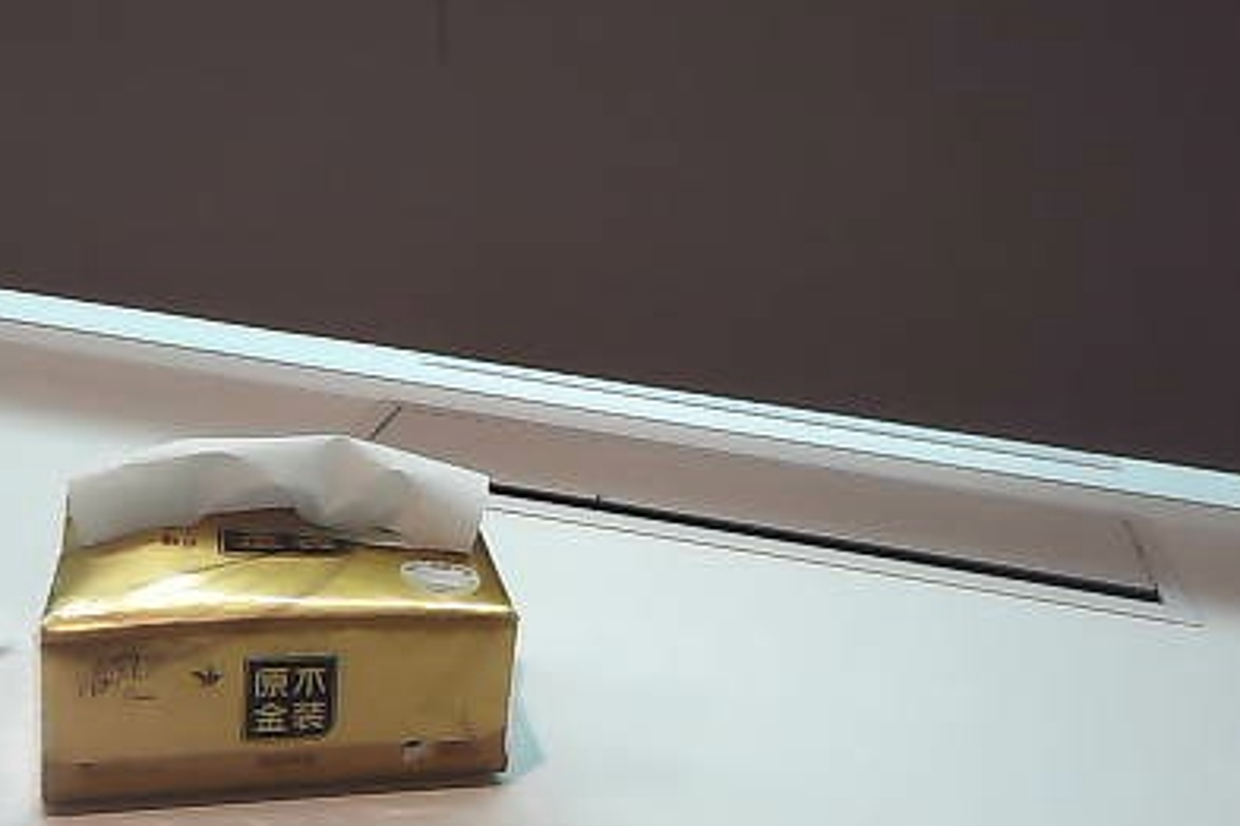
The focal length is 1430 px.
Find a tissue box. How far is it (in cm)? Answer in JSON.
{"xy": [257, 654], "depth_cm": 40.8}
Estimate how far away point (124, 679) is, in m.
0.399
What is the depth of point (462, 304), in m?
0.759
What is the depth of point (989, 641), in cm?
57.0
